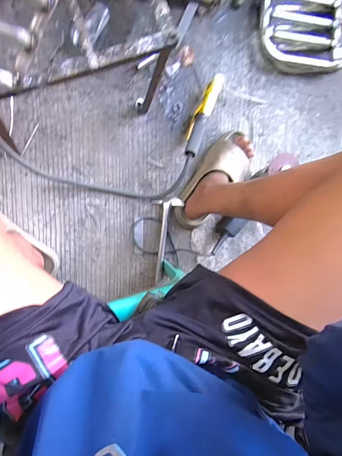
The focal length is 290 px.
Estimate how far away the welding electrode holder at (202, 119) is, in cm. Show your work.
Edges: (218, 73), (186, 155)
True span: about 23.1 cm
Span in the image = sqrt((218 - 186)^2 + (155 - 73)^2) = 88 px
Distance from the camera = focal length * true span / span in the image = 290 * 23.1 / 88 = 76.1 cm
